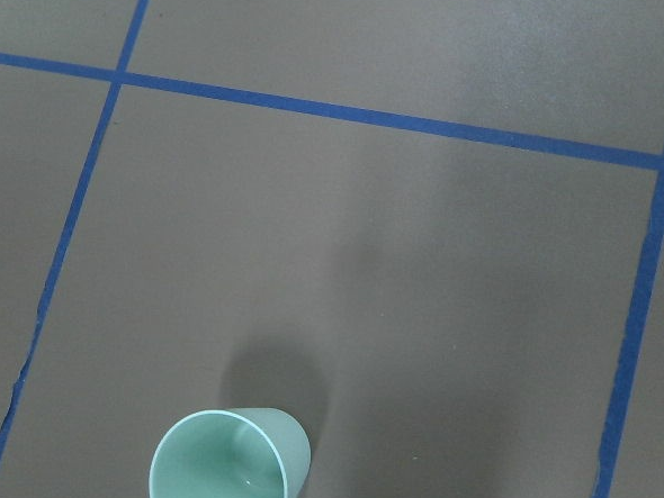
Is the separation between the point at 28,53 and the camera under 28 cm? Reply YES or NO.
NO.
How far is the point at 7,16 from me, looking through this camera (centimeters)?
46 cm.
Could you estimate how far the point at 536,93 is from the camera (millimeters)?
345 mm.
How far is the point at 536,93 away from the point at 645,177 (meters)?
0.09 m.
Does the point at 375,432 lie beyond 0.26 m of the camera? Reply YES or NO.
YES.
